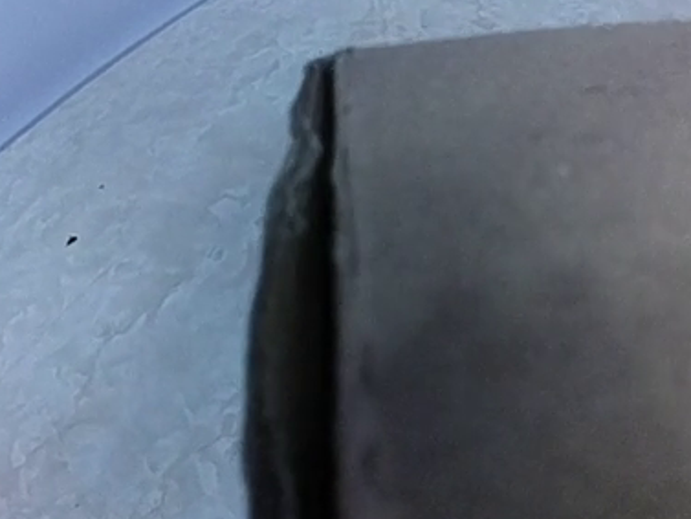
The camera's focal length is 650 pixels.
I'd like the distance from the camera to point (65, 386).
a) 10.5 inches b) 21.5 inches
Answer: a
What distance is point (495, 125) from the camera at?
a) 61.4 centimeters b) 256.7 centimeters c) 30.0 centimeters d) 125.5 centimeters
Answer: c
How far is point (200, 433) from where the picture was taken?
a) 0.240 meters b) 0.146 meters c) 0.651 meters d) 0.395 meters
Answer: a
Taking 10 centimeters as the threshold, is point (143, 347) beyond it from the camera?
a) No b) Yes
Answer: b
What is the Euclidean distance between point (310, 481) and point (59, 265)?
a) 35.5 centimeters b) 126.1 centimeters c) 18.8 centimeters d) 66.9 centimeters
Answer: c
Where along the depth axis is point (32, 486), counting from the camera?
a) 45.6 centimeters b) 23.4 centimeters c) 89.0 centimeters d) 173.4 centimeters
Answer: b
